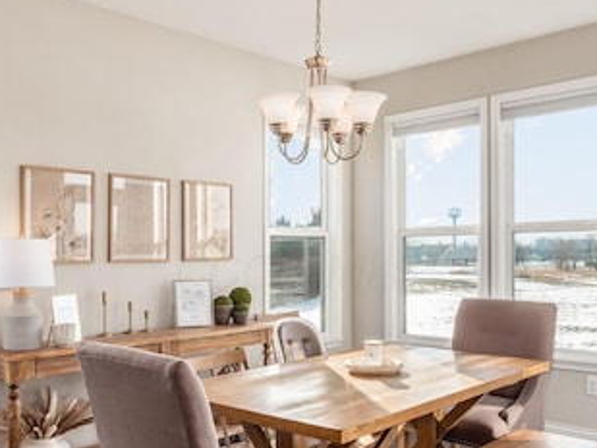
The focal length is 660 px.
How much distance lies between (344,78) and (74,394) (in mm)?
3259

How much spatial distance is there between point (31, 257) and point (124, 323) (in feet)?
2.89

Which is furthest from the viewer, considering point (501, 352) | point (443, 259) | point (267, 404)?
point (443, 259)

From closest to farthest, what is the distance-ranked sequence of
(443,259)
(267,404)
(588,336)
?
(267,404)
(588,336)
(443,259)

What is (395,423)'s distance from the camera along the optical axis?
2.07 meters

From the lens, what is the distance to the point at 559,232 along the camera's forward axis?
4400 mm

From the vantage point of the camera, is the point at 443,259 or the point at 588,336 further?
the point at 443,259

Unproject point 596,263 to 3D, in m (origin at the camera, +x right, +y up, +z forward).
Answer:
(1.90, -0.26, 4.23)

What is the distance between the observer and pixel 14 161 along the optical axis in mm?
3473

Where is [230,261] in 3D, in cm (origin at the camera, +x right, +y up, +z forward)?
(-46, -27, 455)

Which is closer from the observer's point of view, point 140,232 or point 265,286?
point 140,232

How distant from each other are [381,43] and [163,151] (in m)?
1.66

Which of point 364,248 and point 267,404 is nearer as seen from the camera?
point 267,404

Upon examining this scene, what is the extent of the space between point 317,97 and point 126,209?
1756mm

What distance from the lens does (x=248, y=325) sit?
4221 mm

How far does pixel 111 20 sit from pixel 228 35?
2.61 feet

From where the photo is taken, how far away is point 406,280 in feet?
17.3

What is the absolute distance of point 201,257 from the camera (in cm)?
434

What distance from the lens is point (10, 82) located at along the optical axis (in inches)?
137

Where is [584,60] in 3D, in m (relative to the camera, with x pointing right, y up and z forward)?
(1.81, 1.02, 4.29)

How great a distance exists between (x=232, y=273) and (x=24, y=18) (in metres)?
1.99

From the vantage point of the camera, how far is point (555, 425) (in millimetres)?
4247

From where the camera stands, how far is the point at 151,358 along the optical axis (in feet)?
5.50
